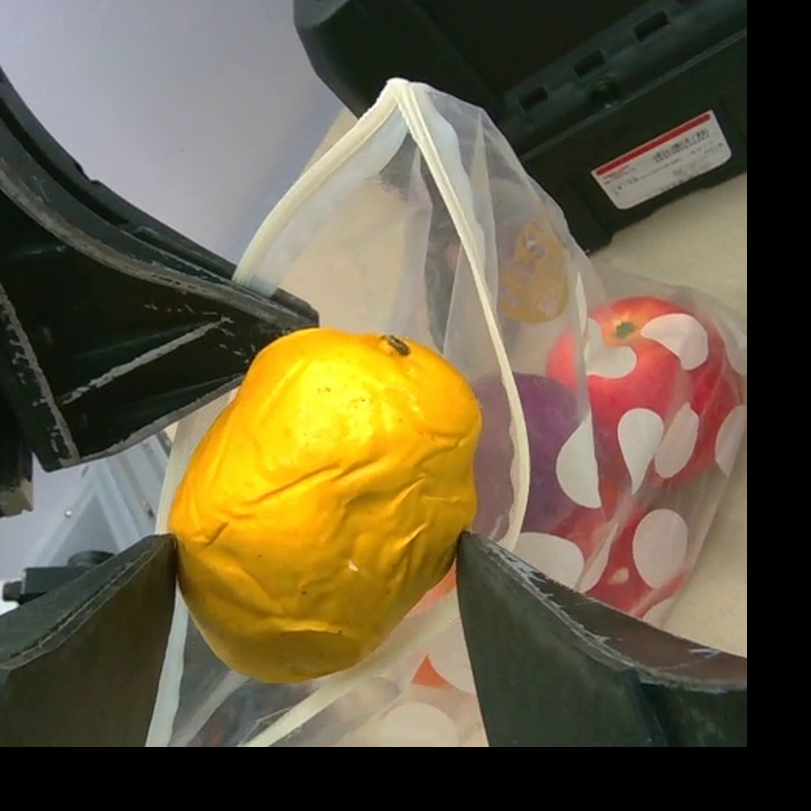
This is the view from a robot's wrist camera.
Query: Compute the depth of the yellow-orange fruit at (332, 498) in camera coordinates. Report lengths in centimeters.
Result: 12
